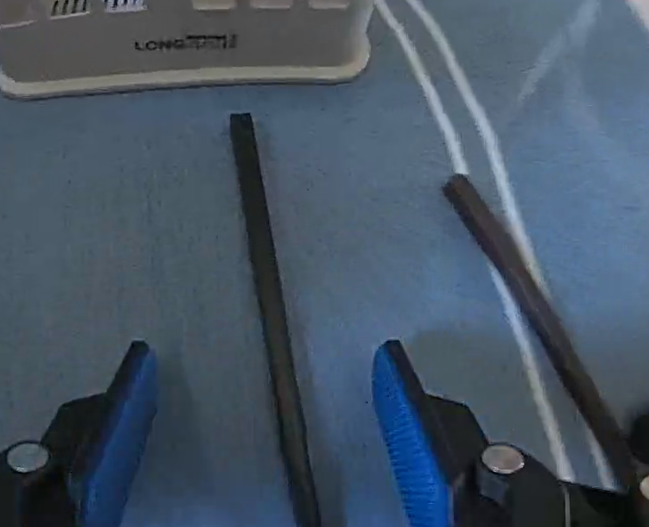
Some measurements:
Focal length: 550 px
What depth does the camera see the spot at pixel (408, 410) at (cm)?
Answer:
10.0 cm.
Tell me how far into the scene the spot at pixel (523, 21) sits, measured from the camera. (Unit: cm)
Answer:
20.1 cm.
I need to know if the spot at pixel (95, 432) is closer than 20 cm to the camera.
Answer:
Yes.
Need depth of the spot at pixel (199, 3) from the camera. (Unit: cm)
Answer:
14.7 cm.
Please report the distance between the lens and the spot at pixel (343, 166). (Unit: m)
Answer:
0.166 m.
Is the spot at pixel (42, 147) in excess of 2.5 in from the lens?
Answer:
Yes.
